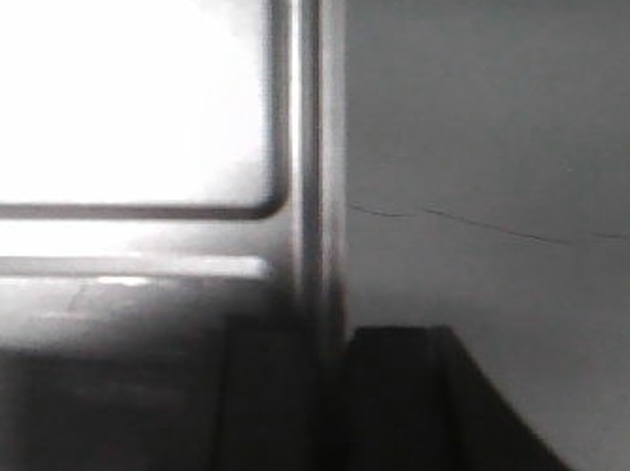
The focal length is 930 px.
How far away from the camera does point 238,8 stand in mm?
123

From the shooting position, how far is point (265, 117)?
0.413ft

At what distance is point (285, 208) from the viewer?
129mm

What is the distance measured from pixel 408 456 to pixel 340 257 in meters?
0.03

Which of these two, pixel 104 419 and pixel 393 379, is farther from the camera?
pixel 104 419

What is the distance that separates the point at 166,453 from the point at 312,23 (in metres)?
0.06

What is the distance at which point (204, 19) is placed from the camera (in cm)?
12.4

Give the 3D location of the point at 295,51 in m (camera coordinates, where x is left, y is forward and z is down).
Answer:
(0.003, 0.120, -0.024)

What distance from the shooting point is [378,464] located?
9.3cm

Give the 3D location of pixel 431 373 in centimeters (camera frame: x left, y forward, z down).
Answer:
(-1.3, 10.6, 1.5)

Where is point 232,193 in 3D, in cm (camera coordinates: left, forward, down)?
(1.1, 12.9, -0.6)

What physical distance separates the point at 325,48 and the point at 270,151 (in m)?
0.02

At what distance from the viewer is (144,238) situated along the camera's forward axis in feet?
0.43

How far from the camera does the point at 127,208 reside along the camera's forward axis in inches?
5.13

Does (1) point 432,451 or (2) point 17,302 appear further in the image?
(2) point 17,302

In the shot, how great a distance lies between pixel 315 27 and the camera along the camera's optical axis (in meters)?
0.12

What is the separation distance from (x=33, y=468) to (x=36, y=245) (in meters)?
0.03

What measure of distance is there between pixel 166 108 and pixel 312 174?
0.02 metres

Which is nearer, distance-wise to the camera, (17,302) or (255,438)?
(255,438)

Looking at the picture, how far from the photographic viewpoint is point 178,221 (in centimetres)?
13.0

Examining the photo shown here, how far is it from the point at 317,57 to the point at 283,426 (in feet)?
0.15
